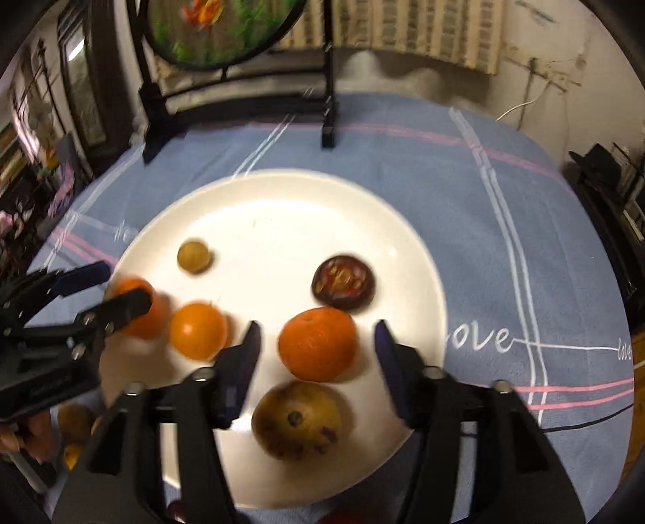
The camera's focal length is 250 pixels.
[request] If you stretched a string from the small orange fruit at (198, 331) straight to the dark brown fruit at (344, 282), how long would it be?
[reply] 9.4 cm
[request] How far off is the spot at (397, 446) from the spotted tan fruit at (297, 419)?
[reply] 5.1 cm
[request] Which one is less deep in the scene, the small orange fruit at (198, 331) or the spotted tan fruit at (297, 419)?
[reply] the spotted tan fruit
